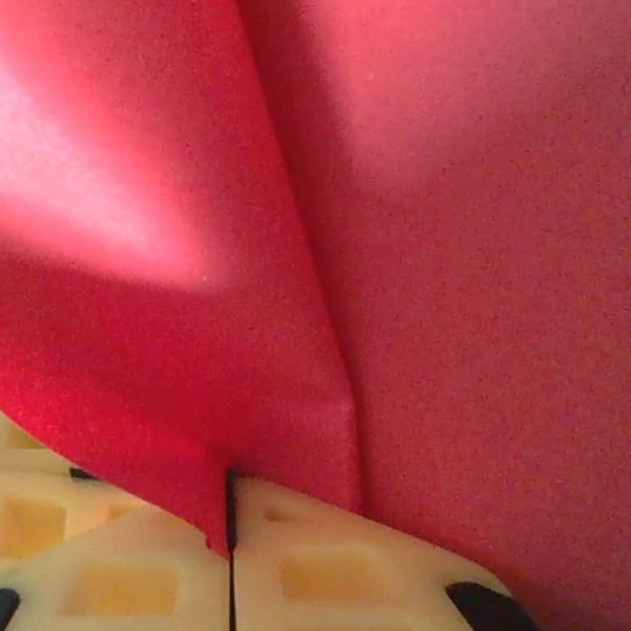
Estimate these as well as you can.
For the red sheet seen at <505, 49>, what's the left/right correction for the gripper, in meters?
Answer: right: 0.019 m
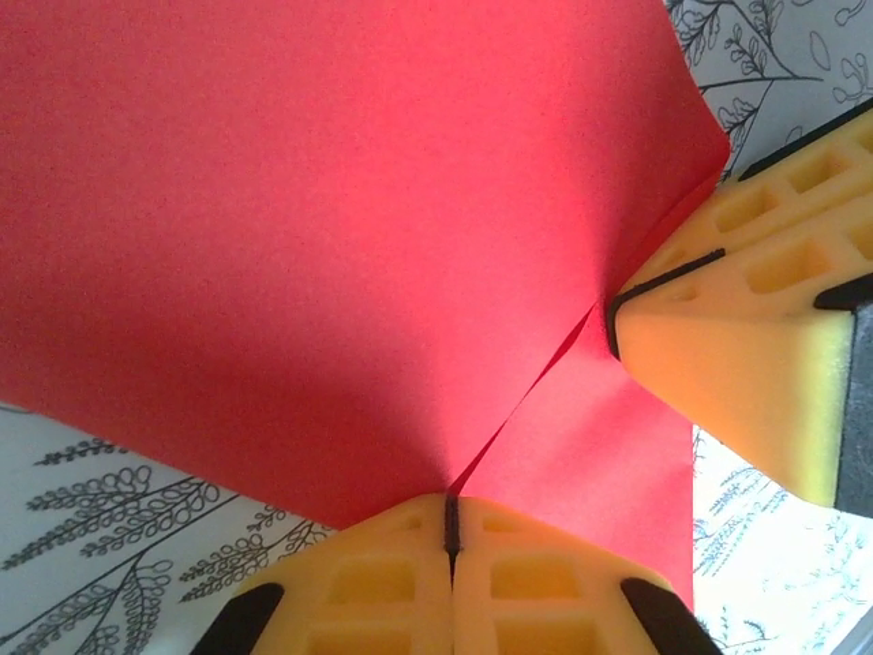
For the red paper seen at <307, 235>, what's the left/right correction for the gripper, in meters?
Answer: left: 0.019 m
